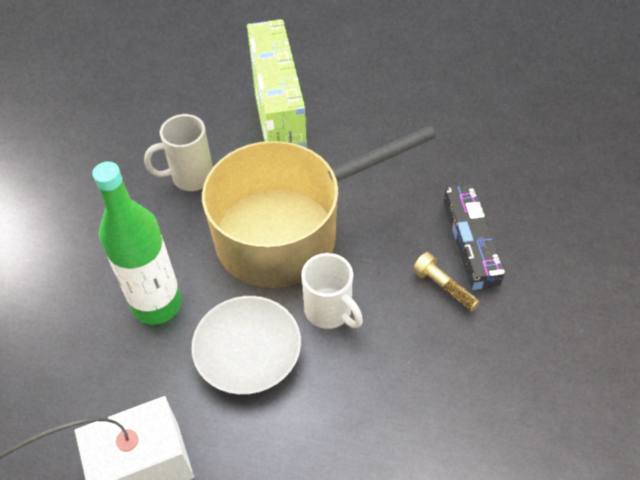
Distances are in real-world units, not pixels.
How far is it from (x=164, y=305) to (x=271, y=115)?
32.6cm

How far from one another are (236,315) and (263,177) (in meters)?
0.249

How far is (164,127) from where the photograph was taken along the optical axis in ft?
3.855

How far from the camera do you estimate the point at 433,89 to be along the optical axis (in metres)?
1.367

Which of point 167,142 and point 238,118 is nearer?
point 167,142

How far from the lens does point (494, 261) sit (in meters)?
1.096

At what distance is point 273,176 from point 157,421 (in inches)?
18.20

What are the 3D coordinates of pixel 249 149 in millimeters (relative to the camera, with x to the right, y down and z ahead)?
(-110, -141, 1140)

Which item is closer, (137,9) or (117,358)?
(117,358)

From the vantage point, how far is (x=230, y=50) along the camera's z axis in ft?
4.725

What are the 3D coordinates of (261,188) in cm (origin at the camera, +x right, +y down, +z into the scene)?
(-9.7, -8.6, 121.9)

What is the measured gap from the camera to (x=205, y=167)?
120.8 centimetres

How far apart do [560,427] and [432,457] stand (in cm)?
18.0

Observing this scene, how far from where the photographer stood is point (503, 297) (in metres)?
1.103

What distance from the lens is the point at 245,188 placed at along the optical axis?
1.202m

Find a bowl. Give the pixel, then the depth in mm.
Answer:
(246, 344), 1059 mm

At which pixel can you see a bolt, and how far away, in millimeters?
(443, 280), 1090 millimeters

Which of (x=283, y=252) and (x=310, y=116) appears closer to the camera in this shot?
(x=283, y=252)

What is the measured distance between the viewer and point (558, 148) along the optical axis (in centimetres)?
127.6
